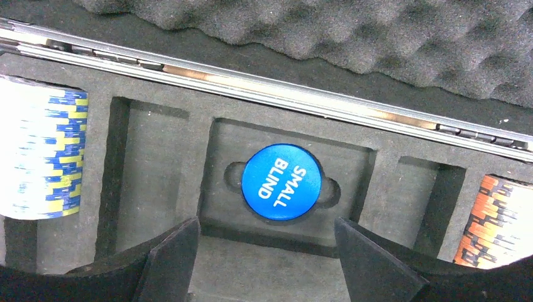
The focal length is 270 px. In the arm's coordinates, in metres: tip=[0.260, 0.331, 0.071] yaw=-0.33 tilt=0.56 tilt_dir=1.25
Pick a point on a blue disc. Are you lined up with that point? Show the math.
Blue disc: pixel (282, 174)
Spot straight below the gripper: (267, 205)
Error right in the image ≈ 0.010 m
Error up in the image ≈ 0.020 m
Image right, in the arm's axes = (cos(yaw), sin(yaw)) = (cos(-0.33), sin(-0.33)) = (0.946, -0.324)
Image up, in the arm's axes = (-sin(yaw), cos(yaw)) = (0.324, 0.946)
Move = error right * image right + error up * image up = 0.010 * (0.946, -0.324) + 0.020 * (0.324, 0.946) = (0.016, 0.016) m
New position = tip + move = (0.260, 0.331) + (0.016, 0.016) = (0.276, 0.347) m
Length of the move = sqrt(0.016^2 + 0.016^2) = 0.023 m
Lined up (within 0.02 m)? 0.023 >= 0.02, so no
